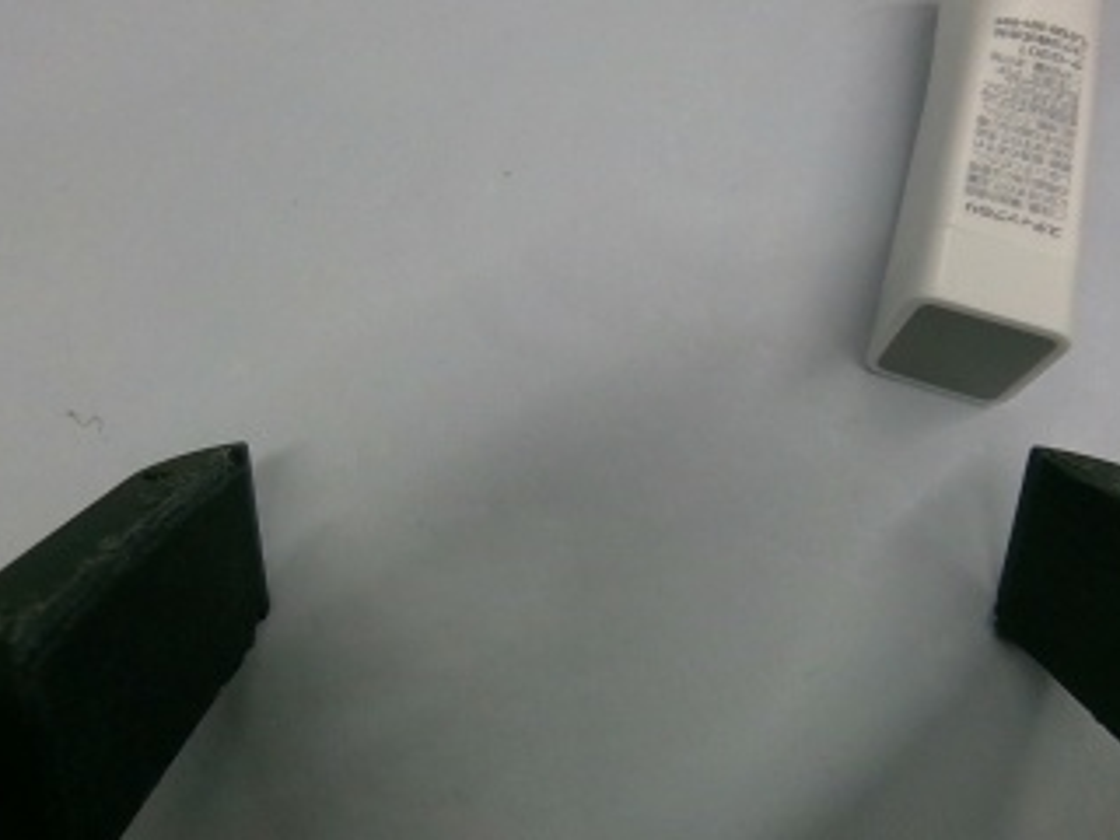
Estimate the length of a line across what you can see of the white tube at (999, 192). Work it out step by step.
Physical size ≈ 2.3 cm
Opposite edges: (907, 172), (1078, 209)
Apparent size = √((1078 - 907)² + (209 - 172)²) = 175 px
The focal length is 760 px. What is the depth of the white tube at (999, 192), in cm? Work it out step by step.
Distance from the camera = focal length × physical size / apparent size = 760 × 2.3 / 175 = 10.0 cm
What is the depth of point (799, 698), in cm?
9.6
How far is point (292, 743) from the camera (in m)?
0.094
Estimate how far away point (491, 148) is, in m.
0.135
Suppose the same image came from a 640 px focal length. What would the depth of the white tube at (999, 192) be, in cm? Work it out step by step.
Distance from the camera = focal length × physical size / apparent size = 640 × 2.3 / 175 = 8.4 cm
